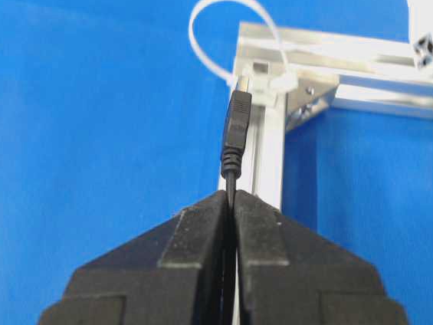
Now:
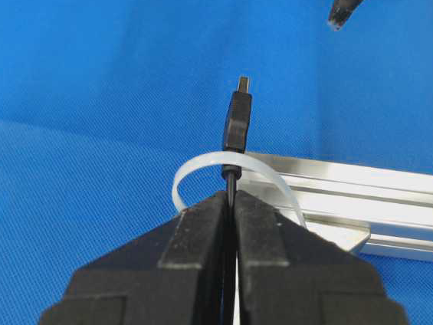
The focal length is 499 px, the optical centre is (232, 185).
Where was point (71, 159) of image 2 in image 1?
[101, 39]
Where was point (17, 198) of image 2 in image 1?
[60, 66]
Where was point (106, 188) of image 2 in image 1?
[131, 60]
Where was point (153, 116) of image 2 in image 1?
[166, 8]
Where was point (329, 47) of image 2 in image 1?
out of view
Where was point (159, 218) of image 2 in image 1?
[174, 82]
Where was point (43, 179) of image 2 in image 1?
[79, 53]
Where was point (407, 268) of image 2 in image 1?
[369, 119]
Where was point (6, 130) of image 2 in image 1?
[46, 17]
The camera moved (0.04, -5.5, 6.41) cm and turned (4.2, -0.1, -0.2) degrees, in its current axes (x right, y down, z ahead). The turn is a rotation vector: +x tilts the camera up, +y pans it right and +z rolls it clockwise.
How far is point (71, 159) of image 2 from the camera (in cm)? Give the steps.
Same point in image 1: (101, 39)
Lens distortion: small
Corrected for the turn = (101, 39) rotated by (-4.2, 0.1, 0.2) degrees = (105, 78)
Shift in y = 78 - 159 = -81 px
Pixels from centre = 78 - 185 = -107 px
Depth = (focal length · move down - pixels from centre · move ahead) / shift = (499 · (-5.5) - (-107) · 6.41) / (-81) = (-2744.5 - (-685.87)) / (-81) = -2058.63 / (-81) = 25.4 cm
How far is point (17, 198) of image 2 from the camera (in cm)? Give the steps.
Same point in image 1: (60, 66)
Lens distortion: small
Corrected for the turn = (60, 66) rotated by (-4.2, 0.1, 0.2) degrees = (64, 104)
Shift in y = 104 - 198 = -94 px
Pixels from centre = 104 - 185 = -81 px
Depth = (focal length · move down - pixels from centre · move ahead) / shift = (499 · (-5.5) - (-81) · 6.41) / (-94) = (-2744.5 - (-519.21)) / (-94) = -2225.29 / (-94) = 23.7 cm
